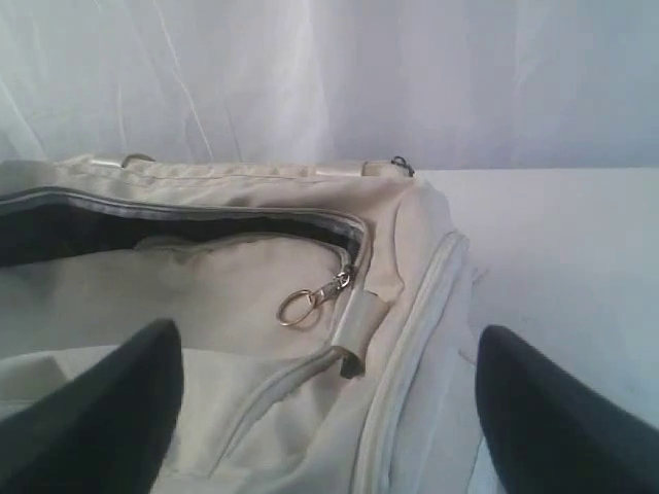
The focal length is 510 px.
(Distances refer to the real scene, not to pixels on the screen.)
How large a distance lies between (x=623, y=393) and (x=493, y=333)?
0.35 meters

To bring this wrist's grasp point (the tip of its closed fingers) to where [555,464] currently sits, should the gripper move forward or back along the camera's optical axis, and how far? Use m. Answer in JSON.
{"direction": "back", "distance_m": 0.037}

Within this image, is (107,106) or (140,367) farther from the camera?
(107,106)

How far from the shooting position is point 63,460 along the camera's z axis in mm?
69

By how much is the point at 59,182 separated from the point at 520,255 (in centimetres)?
44.5

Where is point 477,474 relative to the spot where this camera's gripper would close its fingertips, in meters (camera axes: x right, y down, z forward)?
(0.101, 0.138, 0.228)

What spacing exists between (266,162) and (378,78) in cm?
21.3

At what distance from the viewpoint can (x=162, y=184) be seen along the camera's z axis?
45.7 centimetres

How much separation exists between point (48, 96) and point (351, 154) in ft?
1.61

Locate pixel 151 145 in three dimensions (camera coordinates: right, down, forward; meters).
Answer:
(-0.282, -0.127, 0.813)

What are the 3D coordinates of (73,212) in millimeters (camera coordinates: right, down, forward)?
(-227, -11, 456)

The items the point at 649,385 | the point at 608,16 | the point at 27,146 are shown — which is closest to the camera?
the point at 649,385

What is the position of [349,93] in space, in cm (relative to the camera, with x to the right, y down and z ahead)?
(2.8, -17.8, 68.4)

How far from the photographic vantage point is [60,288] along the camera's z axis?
1.512 ft

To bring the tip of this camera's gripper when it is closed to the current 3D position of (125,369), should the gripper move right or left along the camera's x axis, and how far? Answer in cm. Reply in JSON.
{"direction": "left", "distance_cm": 3.6}

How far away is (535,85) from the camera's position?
2.123 feet

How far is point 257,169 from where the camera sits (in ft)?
1.53

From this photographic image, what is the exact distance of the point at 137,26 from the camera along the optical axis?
0.70 meters

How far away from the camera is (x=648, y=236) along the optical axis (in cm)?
51.7

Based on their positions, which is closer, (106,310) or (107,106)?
(106,310)

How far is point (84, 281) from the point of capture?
0.47 m

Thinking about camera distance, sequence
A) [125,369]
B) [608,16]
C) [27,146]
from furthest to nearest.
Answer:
[27,146] → [608,16] → [125,369]

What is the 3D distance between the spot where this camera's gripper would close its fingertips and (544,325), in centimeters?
37.9

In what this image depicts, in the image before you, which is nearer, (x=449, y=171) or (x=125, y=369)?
(x=125, y=369)

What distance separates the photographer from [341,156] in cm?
73.6

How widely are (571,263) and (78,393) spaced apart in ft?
1.65

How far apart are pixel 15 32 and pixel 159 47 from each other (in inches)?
9.26
